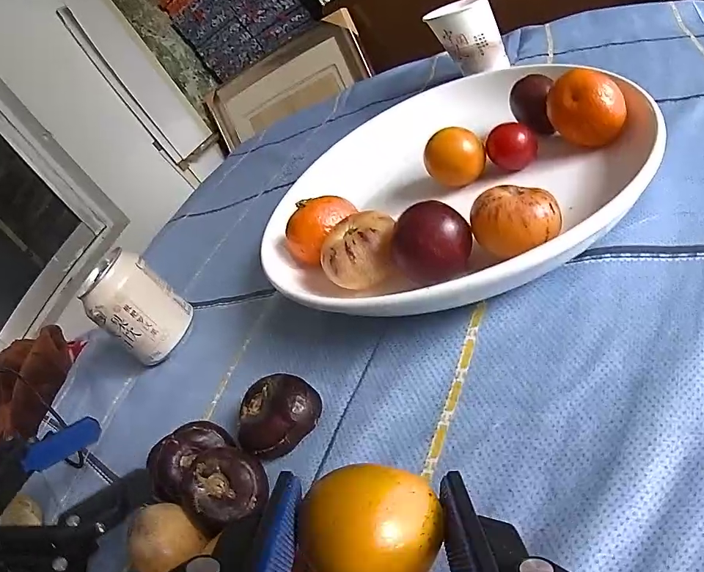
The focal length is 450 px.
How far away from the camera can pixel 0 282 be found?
111.6 cm

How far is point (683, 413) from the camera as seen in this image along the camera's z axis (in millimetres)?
118

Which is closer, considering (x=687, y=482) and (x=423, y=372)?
(x=687, y=482)

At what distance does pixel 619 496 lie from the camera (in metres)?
0.112

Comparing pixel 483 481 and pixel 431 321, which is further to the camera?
pixel 431 321

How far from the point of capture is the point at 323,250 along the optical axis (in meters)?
0.236

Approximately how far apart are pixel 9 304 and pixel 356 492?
1.496m

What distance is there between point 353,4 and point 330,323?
1293 millimetres

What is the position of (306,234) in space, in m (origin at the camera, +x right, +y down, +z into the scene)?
(-0.027, -0.031, 0.264)

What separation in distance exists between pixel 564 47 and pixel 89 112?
146.2 cm

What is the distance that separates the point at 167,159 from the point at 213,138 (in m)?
0.219

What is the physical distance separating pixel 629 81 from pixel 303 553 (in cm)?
29.4

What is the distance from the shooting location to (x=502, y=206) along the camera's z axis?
18.5 cm

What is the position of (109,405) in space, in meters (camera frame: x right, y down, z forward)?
(-0.222, 0.099, 0.359)

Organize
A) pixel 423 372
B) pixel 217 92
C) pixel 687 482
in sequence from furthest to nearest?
pixel 217 92
pixel 423 372
pixel 687 482

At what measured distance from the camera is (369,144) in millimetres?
360

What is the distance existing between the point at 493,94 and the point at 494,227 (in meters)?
0.197

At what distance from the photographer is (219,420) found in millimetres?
250

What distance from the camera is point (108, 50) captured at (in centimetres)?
130.1

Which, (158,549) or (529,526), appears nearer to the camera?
(529,526)

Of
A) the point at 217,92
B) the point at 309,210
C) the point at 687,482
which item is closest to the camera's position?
the point at 687,482

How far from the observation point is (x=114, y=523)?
0.168 m

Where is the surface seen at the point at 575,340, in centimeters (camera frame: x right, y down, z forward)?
(8.9, 1.9, 16.4)
